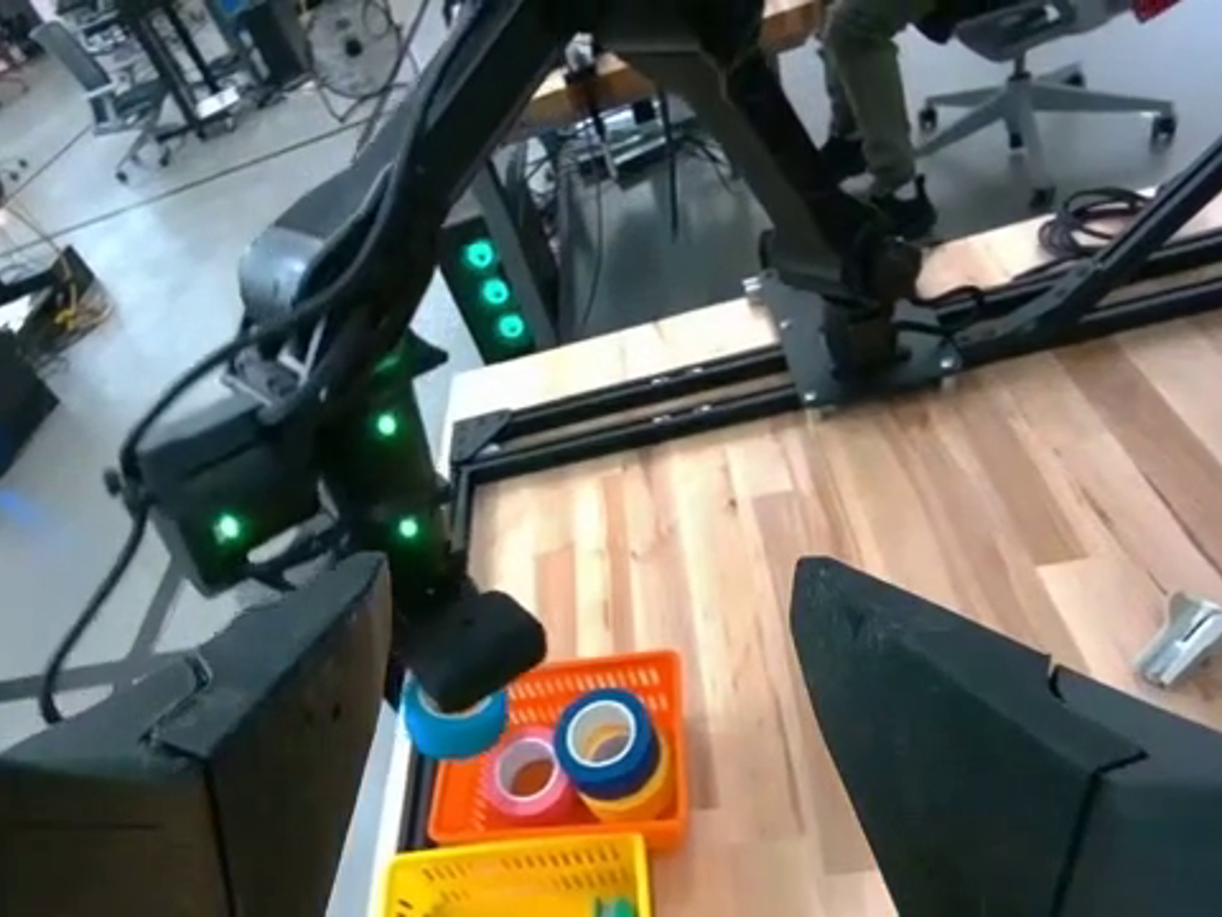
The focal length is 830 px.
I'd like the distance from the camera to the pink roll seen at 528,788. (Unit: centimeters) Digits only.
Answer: 52.1
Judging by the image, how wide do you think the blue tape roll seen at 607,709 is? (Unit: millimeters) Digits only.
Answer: 58
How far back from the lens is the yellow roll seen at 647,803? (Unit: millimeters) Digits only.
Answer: 476
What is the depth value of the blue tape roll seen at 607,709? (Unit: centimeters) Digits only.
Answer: 50.9
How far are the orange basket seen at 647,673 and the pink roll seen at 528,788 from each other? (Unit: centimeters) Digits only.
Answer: 10.5
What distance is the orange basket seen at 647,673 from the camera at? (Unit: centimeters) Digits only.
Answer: 52.5
